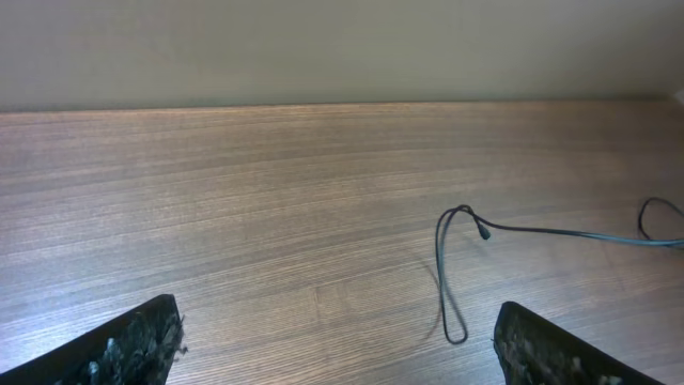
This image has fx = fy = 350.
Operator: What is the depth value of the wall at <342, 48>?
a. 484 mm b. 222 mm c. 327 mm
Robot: a. 484 mm
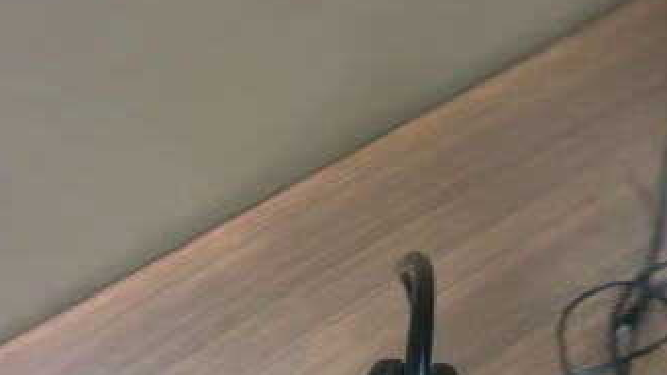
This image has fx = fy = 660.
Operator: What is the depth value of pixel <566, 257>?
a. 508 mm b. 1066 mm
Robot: a. 508 mm
